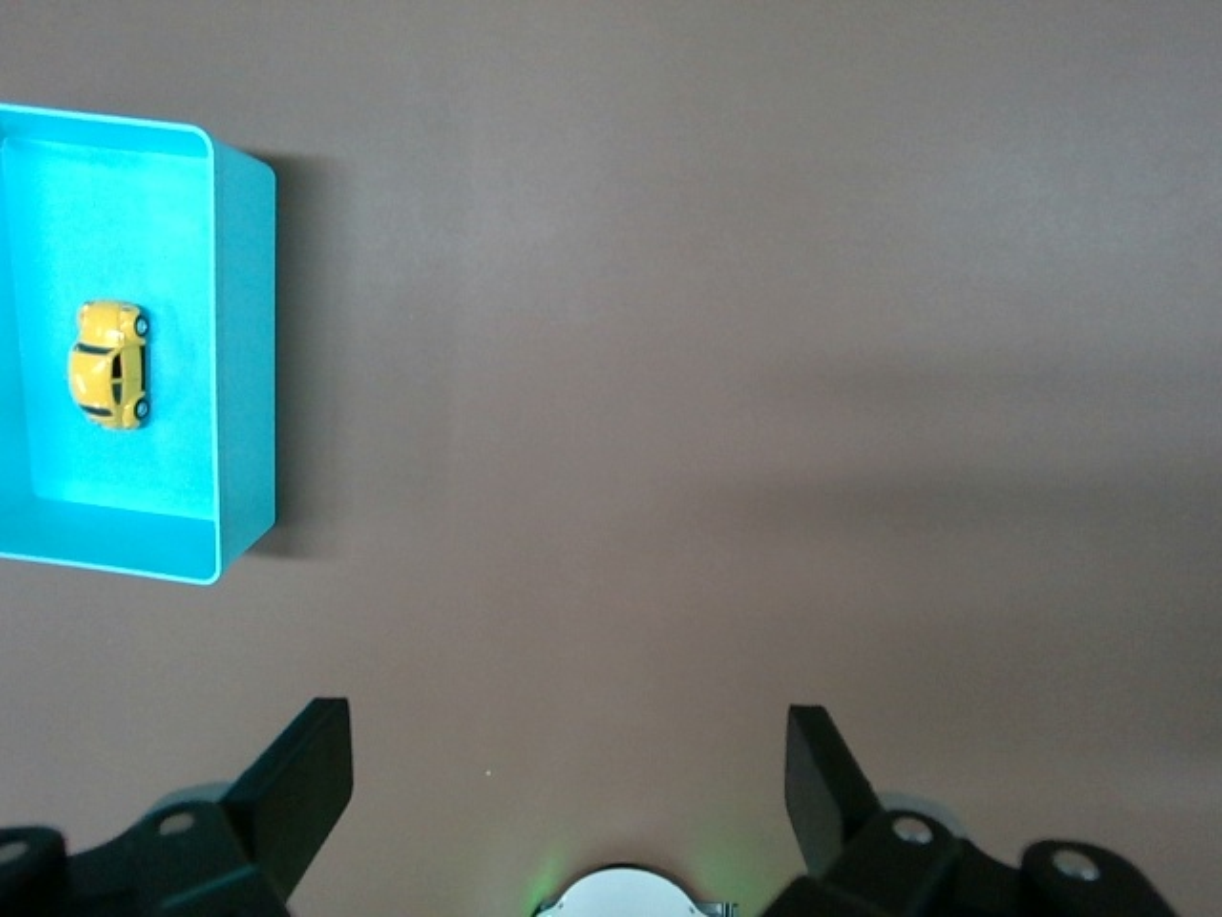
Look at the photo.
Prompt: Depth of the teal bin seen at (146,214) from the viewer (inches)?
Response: 23.1

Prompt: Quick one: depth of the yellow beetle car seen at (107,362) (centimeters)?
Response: 58.0

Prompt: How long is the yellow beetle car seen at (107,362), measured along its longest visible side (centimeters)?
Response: 10.1

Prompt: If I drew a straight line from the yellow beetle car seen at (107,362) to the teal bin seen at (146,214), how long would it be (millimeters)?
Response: 122

